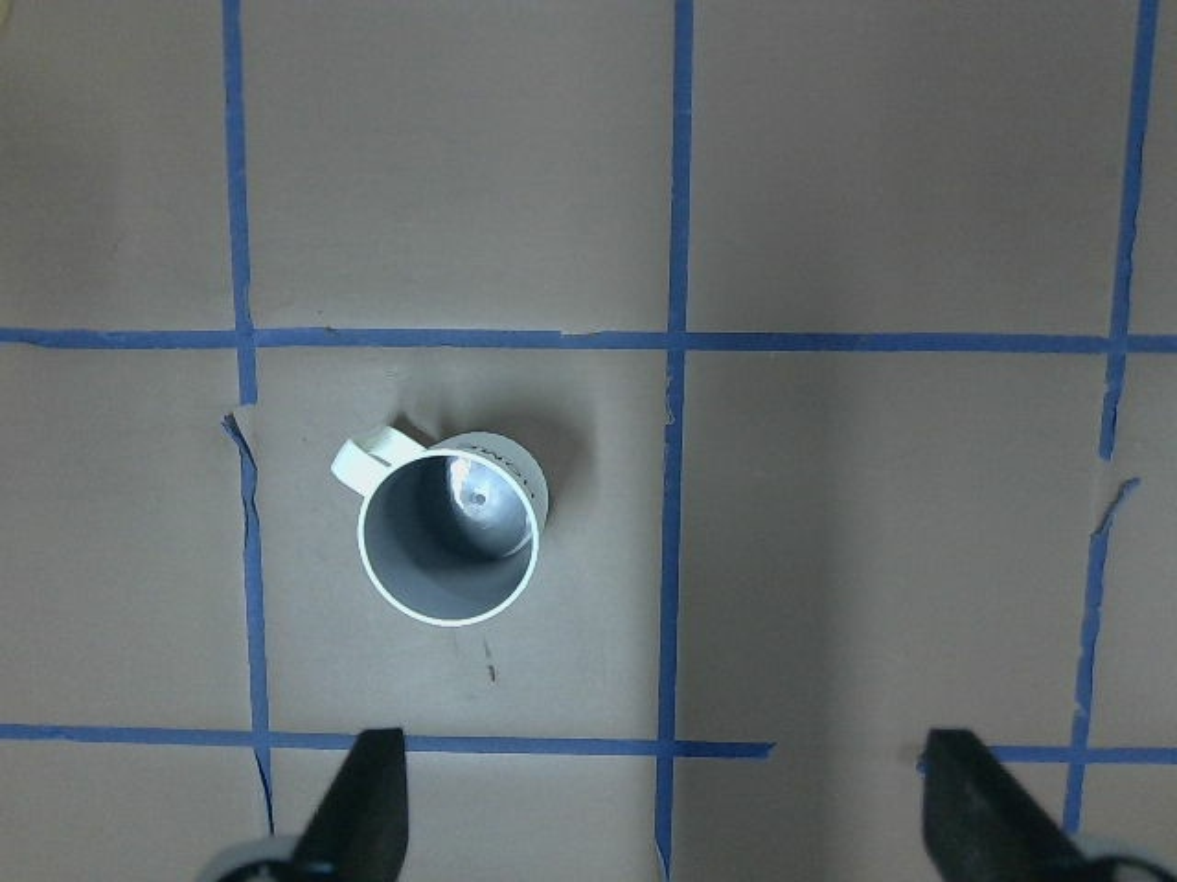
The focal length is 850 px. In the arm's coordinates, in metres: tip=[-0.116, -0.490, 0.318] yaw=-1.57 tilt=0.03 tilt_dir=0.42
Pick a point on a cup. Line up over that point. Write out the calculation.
Cup: at (451, 509)
Going straight down, the gripper lands at: (628, 498)
Error right in the image ~ -0.101 m
Error up in the image ~ -0.005 m
Image right, in the arm's axes = (cos(yaw), sin(yaw)) = (cos(-1.57), sin(-1.57)) = (0.001, -1.000)
Image up, in the arm's axes = (-sin(yaw), cos(yaw)) = (1.000, 0.001)
Move = error right * image right + error up * image up = -0.101 * (0.001, -1.000) + (-0.005) * (1.000, 0.001) = (-0.005, 0.101) m
New position = tip + move = (-0.116, -0.490) + (-0.005, 0.101) = (-0.121, -0.389) m
Length of the move = sqrt((-0.005)**2 + 0.101**2) = 0.101 m
Lined up before moving (within 0.02 m)? 0.101 >= 0.02, so no
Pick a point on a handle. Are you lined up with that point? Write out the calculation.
Handle: at (374, 454)
Going straight down, the gripper lands at: (628, 498)
Error right in the image ~ -0.133 m
Error up in the image ~ 0.032 m
Image right, in the arm's axes = (cos(yaw), sin(yaw)) = (cos(-1.57), sin(-1.57)) = (0.001, -1.000)
Image up, in the arm's axes = (-sin(yaw), cos(yaw)) = (1.000, 0.001)
Move = error right * image right + error up * image up = -0.133 * (0.001, -1.000) + 0.032 * (1.000, 0.001) = (0.032, 0.133) m
New position = tip + move = (-0.116, -0.490) + (0.032, 0.133) = (-0.084, -0.357) m
Length of the move = sqrt(0.032**2 + 0.133**2) = 0.137 m
Lined up (within 0.02 m)? 0.137 >= 0.02, so no
